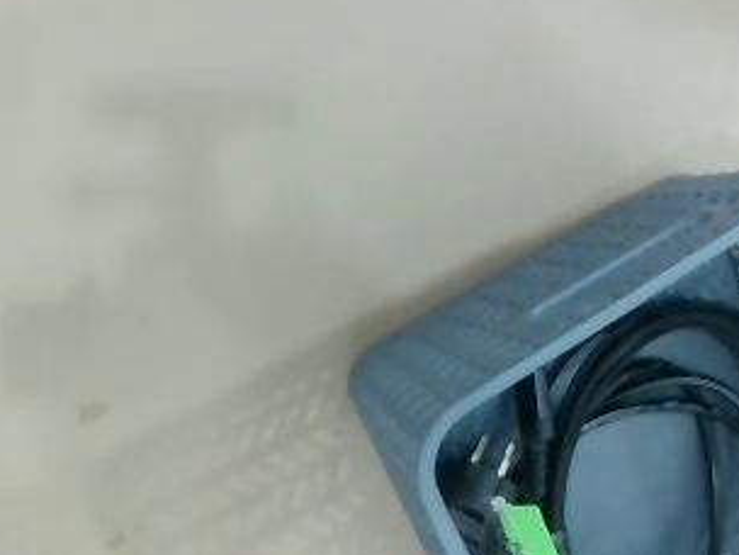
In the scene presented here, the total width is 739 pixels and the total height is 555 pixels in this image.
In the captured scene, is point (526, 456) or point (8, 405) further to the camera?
point (526, 456)

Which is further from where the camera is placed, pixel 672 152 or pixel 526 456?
pixel 672 152

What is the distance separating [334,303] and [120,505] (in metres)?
0.126

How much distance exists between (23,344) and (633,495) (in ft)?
0.979

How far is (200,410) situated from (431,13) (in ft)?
0.645

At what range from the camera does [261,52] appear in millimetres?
354

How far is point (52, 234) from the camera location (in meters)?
0.339

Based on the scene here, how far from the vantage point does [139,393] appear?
35.6 centimetres

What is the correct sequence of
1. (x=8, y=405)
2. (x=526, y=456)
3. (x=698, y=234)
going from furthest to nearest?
1. (x=526, y=456)
2. (x=8, y=405)
3. (x=698, y=234)

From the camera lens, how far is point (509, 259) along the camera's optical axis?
0.394m

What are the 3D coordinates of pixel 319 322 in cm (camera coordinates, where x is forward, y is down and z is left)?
(37.3, 1.9, 2.1)

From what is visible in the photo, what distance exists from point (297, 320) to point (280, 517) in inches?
3.48

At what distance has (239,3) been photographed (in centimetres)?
34.9

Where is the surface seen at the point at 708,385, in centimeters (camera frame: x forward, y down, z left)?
(41.1, 5.3, -16.7)

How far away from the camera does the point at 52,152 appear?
0.336 metres

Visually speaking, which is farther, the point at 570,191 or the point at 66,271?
the point at 570,191

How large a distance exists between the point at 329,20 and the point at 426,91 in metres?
0.052

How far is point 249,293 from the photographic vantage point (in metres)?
0.364

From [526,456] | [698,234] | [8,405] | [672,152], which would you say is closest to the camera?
[698,234]

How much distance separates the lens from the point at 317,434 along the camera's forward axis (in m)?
0.379

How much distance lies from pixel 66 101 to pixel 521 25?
0.657 ft

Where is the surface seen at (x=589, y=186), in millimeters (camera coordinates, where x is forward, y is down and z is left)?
(401, -42, -102)

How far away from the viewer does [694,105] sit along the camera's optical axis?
41.2 cm
